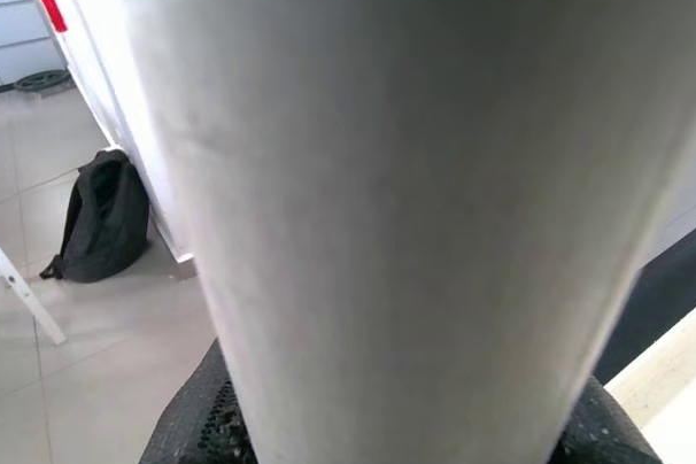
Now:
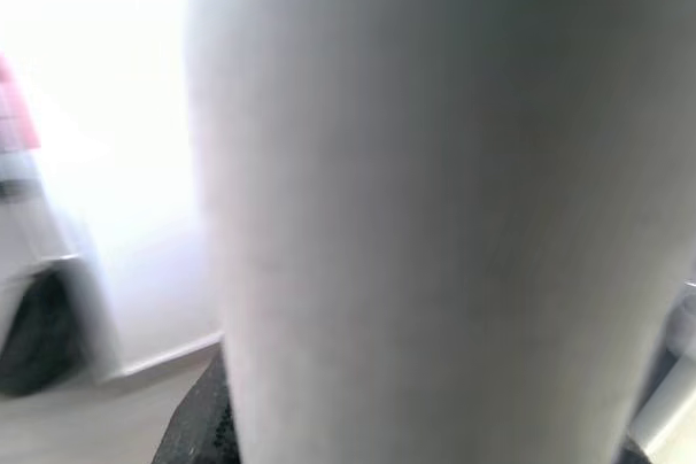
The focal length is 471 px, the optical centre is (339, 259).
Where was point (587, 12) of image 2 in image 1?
out of view
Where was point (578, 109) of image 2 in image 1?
out of view
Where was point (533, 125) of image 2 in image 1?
out of view
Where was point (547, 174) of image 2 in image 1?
out of view
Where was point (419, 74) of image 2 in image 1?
out of view
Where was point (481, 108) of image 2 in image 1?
out of view
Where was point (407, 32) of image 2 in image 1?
out of view
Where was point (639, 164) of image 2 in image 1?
out of view
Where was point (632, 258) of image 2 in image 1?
out of view
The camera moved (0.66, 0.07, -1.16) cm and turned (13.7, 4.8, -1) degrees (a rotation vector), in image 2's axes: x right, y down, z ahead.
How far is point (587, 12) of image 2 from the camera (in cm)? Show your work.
In image 1: out of view, so can't triangulate
Estimated depth ≈ 4.2 cm
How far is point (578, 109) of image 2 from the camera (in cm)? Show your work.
In image 1: out of view, so can't triangulate
Estimated depth ≈ 4.5 cm
